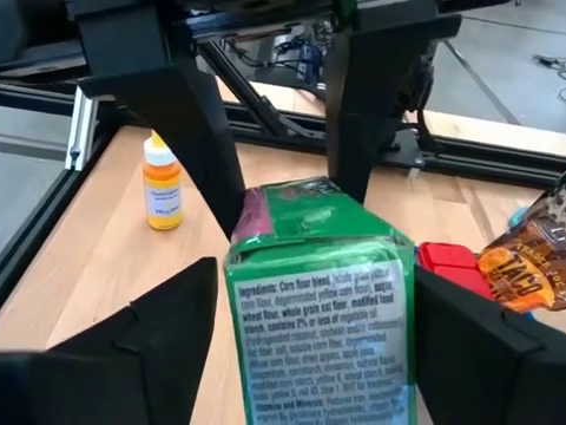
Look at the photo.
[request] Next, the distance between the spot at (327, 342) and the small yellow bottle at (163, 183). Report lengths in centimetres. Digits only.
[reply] 29.6
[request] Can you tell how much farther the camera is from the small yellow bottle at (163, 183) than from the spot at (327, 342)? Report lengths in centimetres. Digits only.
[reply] 26.4
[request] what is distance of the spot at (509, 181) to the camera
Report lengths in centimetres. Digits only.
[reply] 55.5
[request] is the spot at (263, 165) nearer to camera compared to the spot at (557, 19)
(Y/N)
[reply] Y
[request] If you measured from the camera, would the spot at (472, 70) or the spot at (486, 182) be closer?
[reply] spot at (486, 182)
